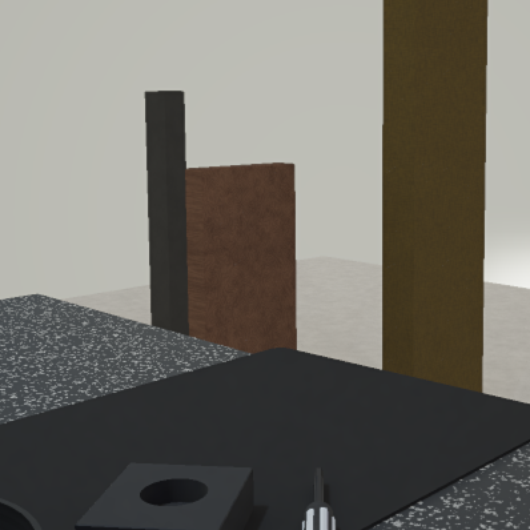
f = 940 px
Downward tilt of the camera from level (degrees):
10
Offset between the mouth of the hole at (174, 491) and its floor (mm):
11
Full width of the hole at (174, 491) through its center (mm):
30
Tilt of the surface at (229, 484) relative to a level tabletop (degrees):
0
